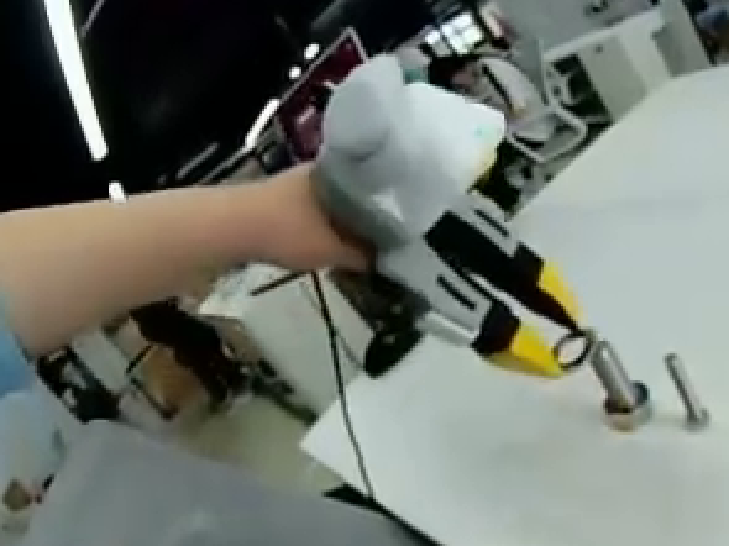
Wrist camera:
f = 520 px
Find the distance between the spot at pixel (208, 164) and the spot at pixel (297, 129). (Unit: meters) Format: JSON
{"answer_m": 4.18}

how far apart the spot at pixel (656, 342) and the spot at pixel (680, 282)
(Unit: meters) Format: JSON
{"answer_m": 0.08}

Tell me which of the spot at pixel (297, 129) and the spot at pixel (226, 416) sits nearer to the lens. Format: JSON
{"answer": "spot at pixel (297, 129)"}

Checking: how far is the spot at pixel (287, 426) from my camera right now? (Unit: meters) Format: JSON
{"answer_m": 3.04}

Next: the spot at pixel (680, 282) or the spot at pixel (208, 164), which is closer to the camera? Format: JSON
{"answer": "spot at pixel (680, 282)"}

